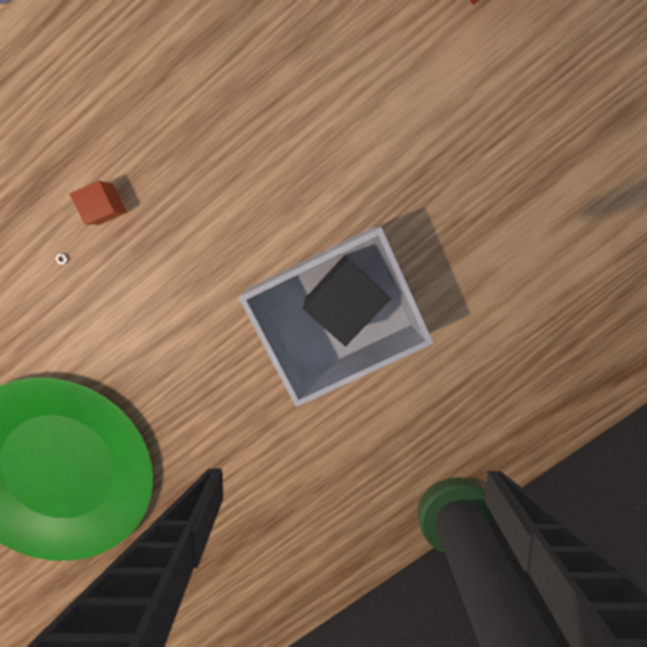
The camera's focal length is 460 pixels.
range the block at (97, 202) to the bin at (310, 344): 25.5 centimeters
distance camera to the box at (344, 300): 42.9 centimeters
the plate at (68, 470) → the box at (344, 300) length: 38.2 centimeters
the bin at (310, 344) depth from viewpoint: 51.0 centimeters
